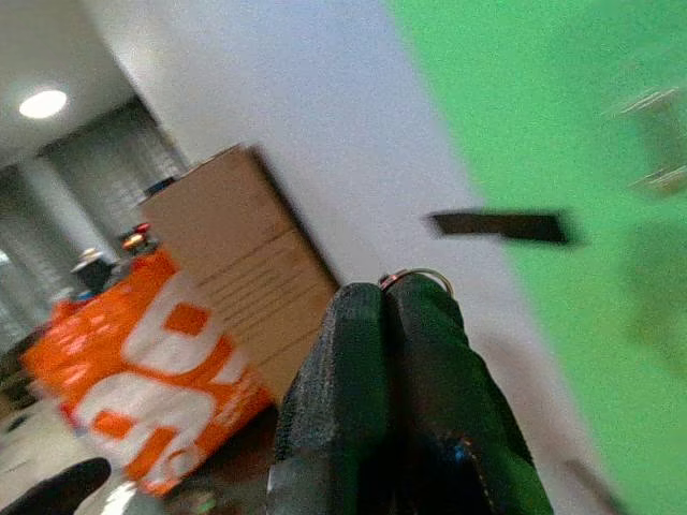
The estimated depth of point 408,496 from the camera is 2.4 inches.
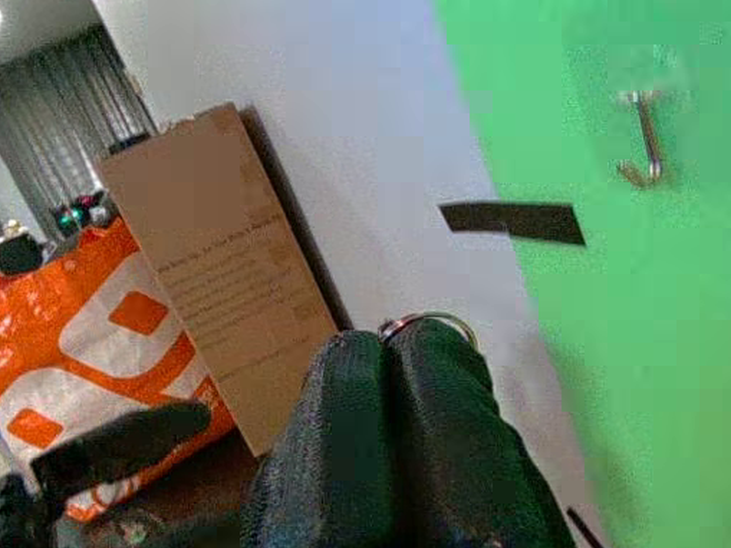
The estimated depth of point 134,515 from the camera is 27.1 inches.
